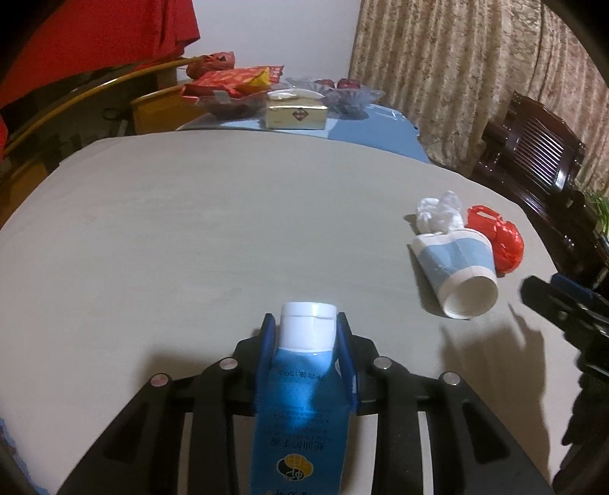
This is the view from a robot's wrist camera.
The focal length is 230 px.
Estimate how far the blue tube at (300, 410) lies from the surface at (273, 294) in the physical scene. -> 10.1 centimetres or so.
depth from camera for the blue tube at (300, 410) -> Depth: 7.4 centimetres.
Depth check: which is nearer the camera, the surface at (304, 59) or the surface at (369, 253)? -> The surface at (369, 253) is closest.
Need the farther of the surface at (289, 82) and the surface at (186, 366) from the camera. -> That's the surface at (289, 82).
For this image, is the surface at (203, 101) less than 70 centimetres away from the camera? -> yes
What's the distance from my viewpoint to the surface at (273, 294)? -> Estimated at 16.7 centimetres.
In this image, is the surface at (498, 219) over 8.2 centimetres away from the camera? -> yes
